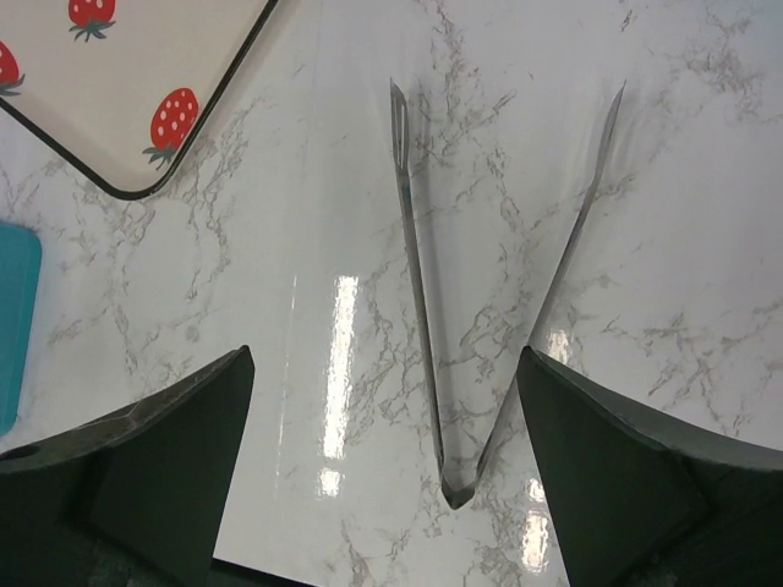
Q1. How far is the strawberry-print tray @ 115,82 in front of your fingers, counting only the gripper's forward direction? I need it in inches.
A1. 11.6

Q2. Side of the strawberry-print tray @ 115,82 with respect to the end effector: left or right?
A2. left

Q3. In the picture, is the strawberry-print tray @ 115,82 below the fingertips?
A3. no

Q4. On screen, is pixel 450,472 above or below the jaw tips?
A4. below

